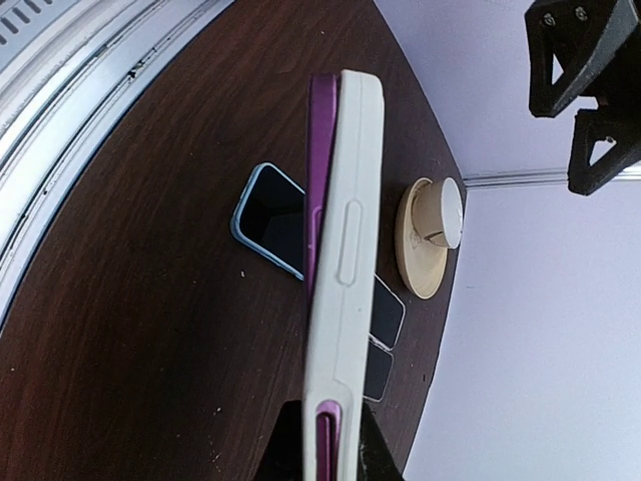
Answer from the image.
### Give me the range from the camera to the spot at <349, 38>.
about 421 mm

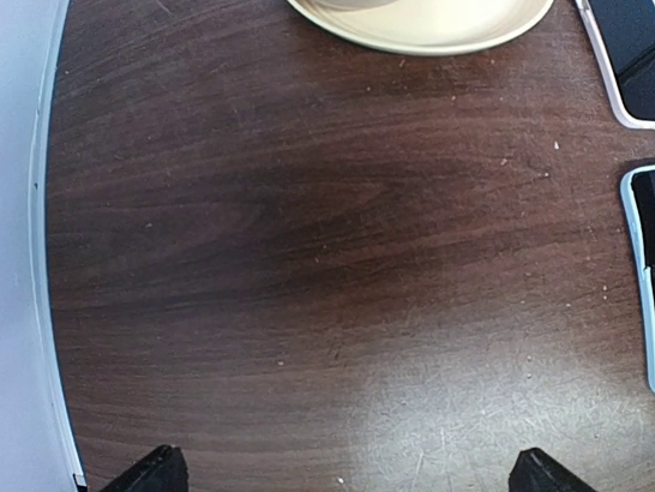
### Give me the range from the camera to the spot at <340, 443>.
about 220 mm

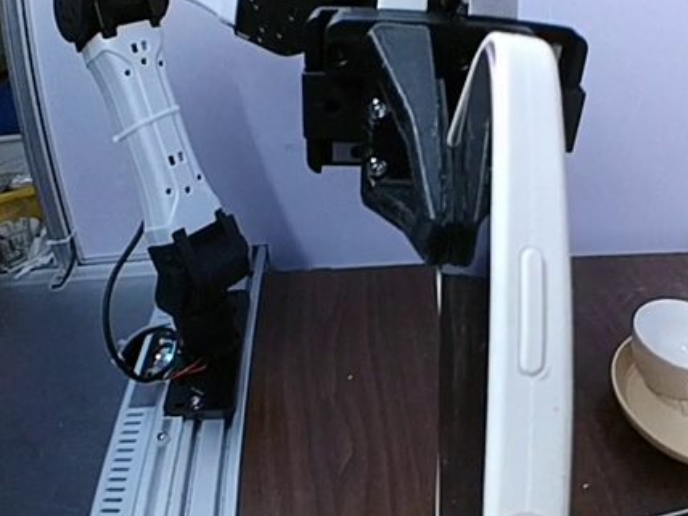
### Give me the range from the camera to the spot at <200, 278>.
about 469 mm

